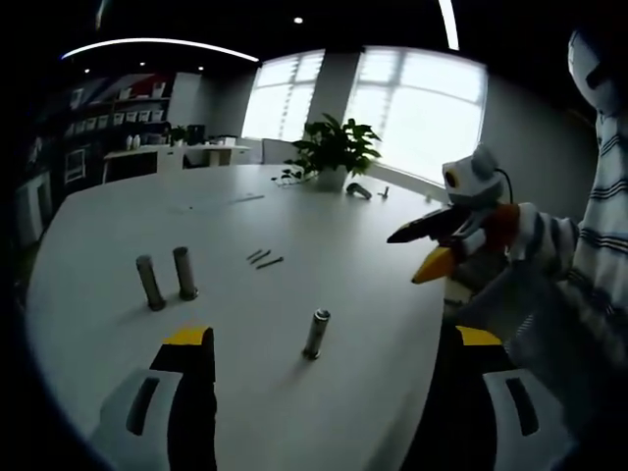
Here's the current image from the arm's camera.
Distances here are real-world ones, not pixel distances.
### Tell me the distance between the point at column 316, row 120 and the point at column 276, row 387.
Approx. 10.5 feet.

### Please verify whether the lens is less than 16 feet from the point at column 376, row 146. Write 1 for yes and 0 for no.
1

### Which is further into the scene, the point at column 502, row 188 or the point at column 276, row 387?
The point at column 502, row 188.

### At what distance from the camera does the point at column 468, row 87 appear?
Approx. 5.1 feet.

